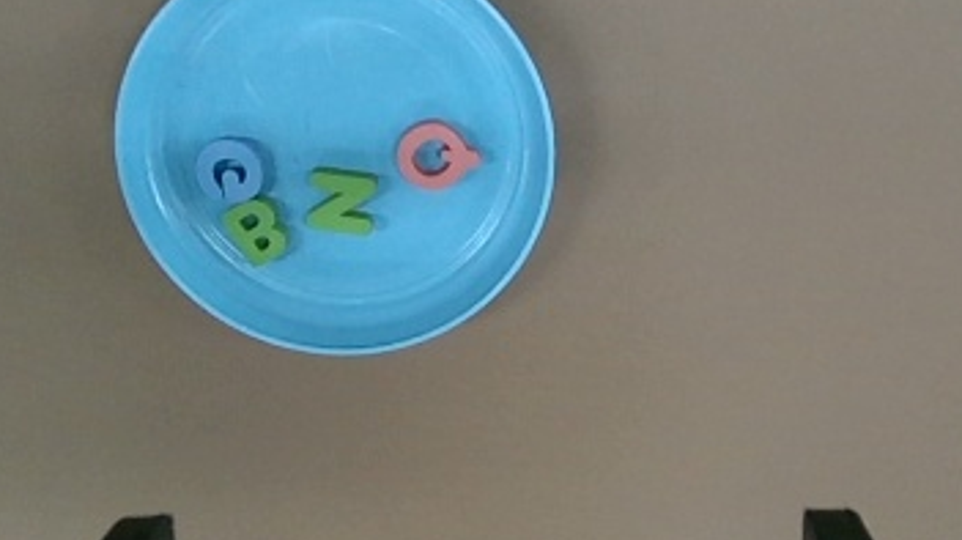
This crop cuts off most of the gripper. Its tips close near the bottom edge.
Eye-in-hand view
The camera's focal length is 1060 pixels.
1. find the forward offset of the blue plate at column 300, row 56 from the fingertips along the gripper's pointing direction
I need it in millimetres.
335 mm
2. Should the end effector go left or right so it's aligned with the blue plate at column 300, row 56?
Left
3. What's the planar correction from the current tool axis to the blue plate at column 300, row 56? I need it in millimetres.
105 mm to the left; 62 mm up
